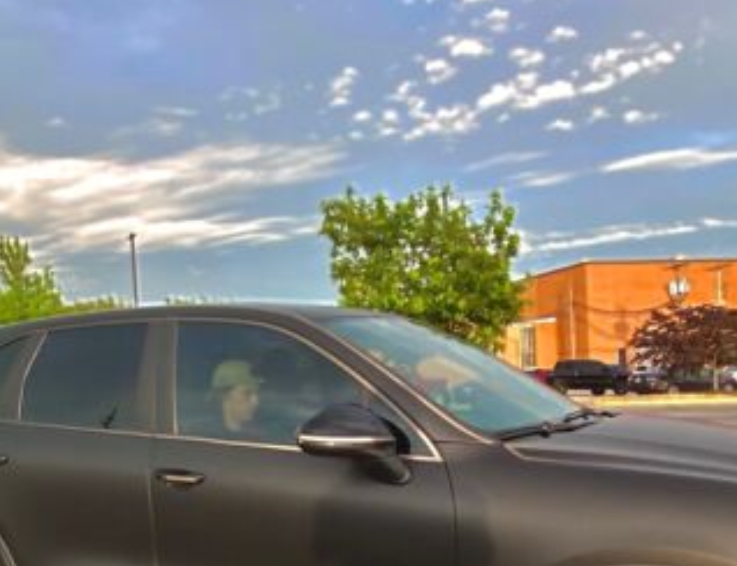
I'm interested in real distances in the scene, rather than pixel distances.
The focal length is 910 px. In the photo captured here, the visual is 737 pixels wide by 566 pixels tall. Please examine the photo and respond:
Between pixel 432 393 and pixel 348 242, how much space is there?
29500mm

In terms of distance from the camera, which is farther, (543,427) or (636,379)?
(636,379)

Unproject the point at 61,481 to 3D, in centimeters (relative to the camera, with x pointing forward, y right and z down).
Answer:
(366, -121, 79)

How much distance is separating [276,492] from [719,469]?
144cm

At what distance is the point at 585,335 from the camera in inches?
2610

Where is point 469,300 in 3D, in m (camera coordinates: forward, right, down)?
(30.78, 3.48, 0.63)

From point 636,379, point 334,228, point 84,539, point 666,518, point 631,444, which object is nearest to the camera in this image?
point 666,518

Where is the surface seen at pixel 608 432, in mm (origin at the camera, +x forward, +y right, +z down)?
(3152, 859, 537)

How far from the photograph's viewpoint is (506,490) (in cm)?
267

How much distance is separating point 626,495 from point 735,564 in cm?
35

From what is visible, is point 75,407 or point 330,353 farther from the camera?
point 75,407

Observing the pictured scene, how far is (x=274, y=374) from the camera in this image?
11.0 ft

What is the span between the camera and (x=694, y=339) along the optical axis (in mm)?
34796

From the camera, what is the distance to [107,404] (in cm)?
371

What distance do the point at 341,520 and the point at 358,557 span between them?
0.13 m

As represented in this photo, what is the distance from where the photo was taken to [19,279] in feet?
170

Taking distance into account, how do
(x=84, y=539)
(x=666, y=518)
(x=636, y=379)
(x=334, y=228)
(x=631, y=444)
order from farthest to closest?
(x=636, y=379), (x=334, y=228), (x=84, y=539), (x=631, y=444), (x=666, y=518)

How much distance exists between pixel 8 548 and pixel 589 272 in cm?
6545

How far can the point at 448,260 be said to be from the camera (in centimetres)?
3128

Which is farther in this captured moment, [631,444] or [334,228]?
[334,228]

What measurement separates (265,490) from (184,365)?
0.72m

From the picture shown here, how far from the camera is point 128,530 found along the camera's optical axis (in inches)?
135

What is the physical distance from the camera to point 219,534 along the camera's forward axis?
10.5 ft
